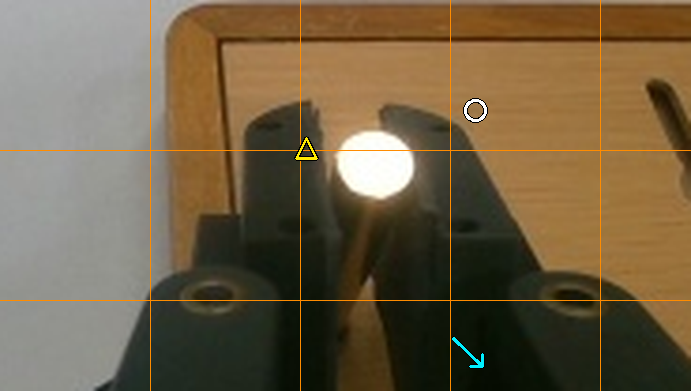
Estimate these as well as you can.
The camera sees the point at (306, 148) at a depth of 10 cm.
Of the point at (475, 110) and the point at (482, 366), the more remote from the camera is the point at (475, 110).
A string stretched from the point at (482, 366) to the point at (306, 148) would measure 3 cm.
